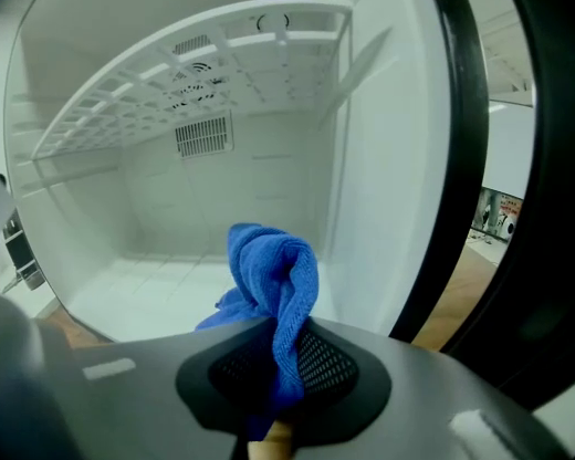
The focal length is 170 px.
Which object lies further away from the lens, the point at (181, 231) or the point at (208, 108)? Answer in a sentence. That would be the point at (181, 231).
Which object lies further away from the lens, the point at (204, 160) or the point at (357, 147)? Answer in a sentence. That would be the point at (204, 160).
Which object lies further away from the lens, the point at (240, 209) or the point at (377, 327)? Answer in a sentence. That would be the point at (240, 209).
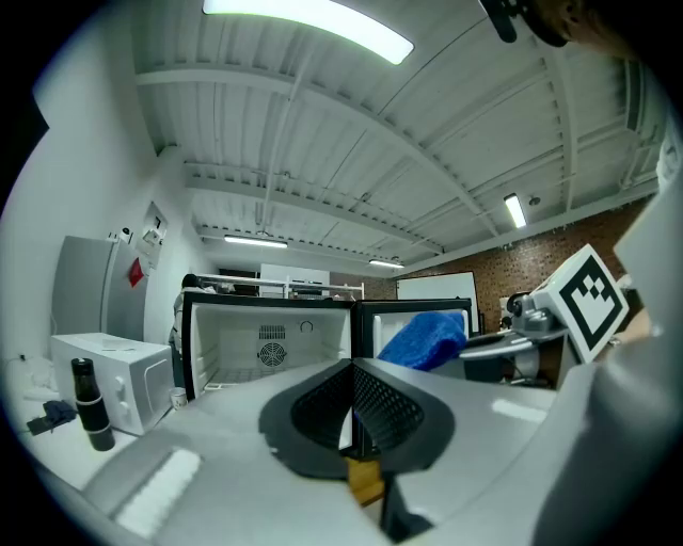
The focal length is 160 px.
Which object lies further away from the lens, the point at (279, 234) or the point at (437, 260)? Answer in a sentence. That would be the point at (437, 260).
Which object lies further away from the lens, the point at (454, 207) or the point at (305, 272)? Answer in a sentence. That would be the point at (305, 272).
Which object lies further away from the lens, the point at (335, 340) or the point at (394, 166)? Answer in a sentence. That would be the point at (394, 166).
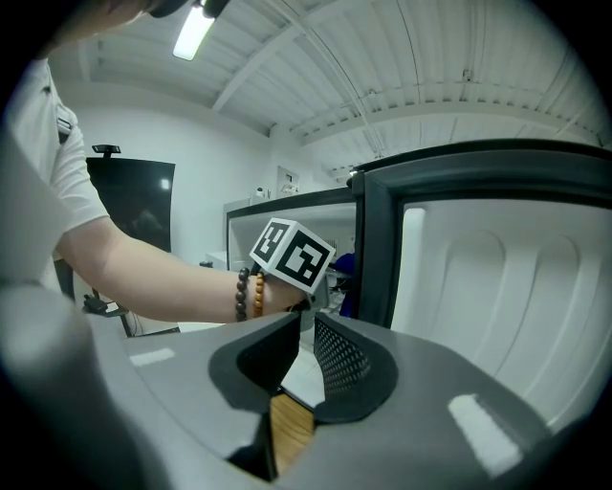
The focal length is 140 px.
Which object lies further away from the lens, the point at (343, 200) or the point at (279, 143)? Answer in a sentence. That would be the point at (279, 143).
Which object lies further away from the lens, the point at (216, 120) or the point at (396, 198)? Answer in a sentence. That would be the point at (216, 120).
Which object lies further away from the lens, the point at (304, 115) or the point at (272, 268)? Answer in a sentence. That would be the point at (304, 115).
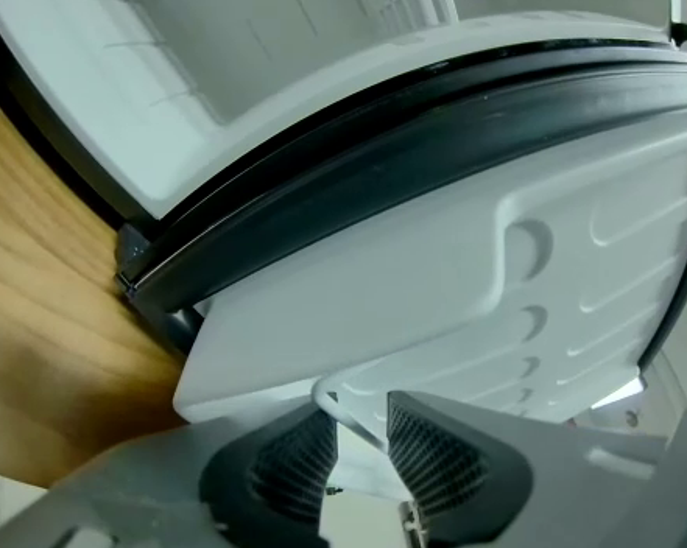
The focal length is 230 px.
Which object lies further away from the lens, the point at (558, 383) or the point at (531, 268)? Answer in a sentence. That would be the point at (558, 383).
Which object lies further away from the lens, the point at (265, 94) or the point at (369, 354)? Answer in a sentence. That would be the point at (265, 94).
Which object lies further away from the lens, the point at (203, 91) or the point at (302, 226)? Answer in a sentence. That would be the point at (203, 91).
